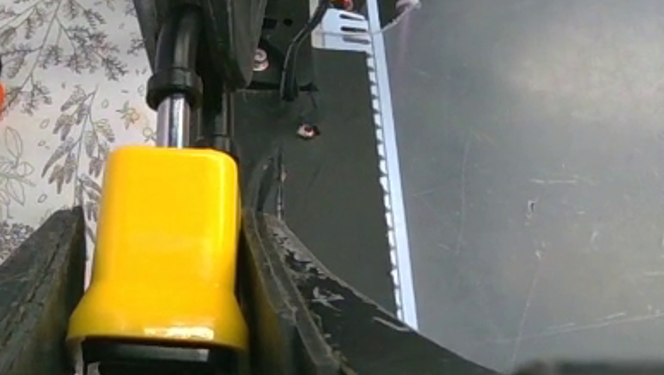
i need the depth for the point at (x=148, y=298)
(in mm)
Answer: ~107 millimetres
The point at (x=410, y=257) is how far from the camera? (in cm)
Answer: ~41.1 centimetres
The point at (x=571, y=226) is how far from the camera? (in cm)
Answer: ~45.0 centimetres
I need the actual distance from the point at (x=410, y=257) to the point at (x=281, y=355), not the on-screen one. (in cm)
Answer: ~31.7 centimetres
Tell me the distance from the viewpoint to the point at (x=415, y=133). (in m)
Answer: ~0.455 metres
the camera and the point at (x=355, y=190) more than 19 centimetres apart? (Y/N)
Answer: Y
